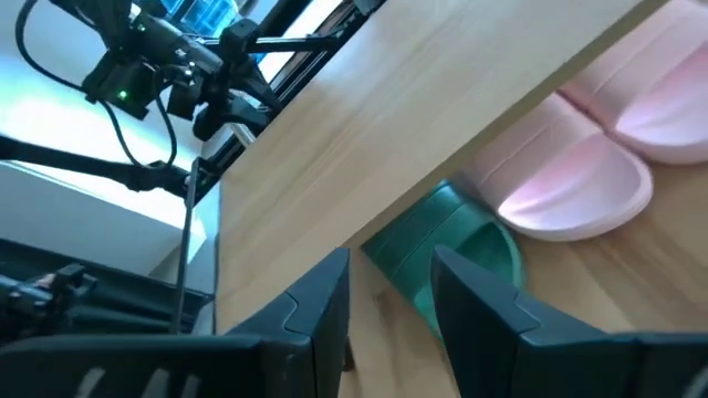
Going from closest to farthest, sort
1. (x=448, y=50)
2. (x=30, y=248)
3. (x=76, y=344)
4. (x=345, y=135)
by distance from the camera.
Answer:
1. (x=76, y=344)
2. (x=448, y=50)
3. (x=345, y=135)
4. (x=30, y=248)

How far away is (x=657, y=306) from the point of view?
0.728 feet

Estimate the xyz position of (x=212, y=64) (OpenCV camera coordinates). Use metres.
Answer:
(-0.179, -0.165, 0.438)

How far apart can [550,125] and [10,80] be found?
127.19 inches

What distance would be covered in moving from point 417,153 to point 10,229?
306.2 cm

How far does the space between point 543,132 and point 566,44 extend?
0.108 m

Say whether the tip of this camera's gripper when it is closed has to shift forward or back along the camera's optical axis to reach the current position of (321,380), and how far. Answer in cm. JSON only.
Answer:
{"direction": "back", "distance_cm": 4.3}

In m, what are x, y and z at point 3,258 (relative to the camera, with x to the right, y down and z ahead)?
(-1.687, 0.275, 1.700)

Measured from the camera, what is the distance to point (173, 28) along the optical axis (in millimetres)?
424

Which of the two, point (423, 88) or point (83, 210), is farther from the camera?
point (83, 210)

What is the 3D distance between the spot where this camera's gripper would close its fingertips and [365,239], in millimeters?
112

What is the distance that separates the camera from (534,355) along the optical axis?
0.055 m

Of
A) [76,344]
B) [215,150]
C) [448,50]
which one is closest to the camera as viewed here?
[76,344]

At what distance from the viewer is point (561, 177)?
0.874 ft

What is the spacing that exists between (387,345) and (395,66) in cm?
24.5

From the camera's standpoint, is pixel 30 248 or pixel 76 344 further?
pixel 30 248

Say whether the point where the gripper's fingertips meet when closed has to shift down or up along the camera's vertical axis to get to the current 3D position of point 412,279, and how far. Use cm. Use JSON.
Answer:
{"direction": "down", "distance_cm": 4.7}

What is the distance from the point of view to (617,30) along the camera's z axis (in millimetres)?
161

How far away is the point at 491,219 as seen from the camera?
11.31 inches

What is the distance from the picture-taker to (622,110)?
24.6 centimetres

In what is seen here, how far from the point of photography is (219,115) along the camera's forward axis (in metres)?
0.489

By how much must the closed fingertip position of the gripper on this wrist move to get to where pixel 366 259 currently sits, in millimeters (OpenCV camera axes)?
(-2, 47, 293)

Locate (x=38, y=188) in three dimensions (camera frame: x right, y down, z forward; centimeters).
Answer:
(-202.1, -7.4, 224.9)

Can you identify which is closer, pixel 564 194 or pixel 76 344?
pixel 76 344

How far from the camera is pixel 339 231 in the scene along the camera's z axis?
0.740 feet

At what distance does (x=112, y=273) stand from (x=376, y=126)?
233.8 centimetres

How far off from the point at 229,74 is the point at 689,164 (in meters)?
0.460
